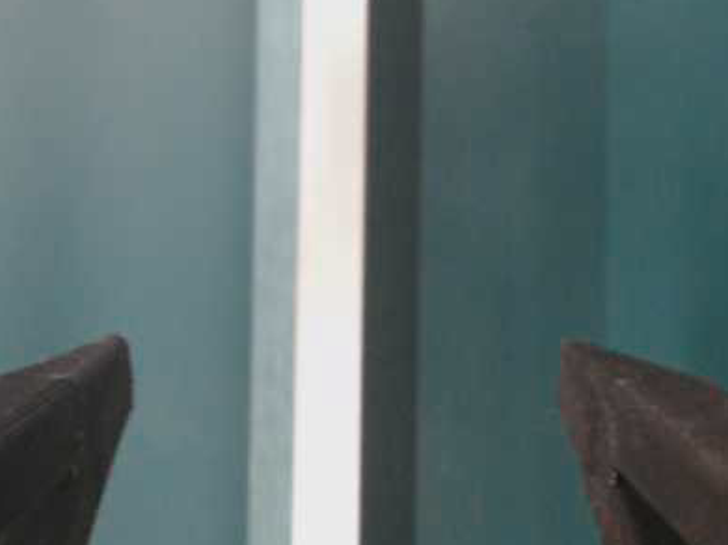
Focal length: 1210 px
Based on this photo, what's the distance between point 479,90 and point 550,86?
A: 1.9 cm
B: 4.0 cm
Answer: A
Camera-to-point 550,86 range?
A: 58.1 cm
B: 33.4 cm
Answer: B
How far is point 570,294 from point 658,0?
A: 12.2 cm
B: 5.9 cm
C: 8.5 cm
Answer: C
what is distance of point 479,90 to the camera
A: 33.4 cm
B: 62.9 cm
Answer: A
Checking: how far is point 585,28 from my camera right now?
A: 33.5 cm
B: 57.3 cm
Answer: A
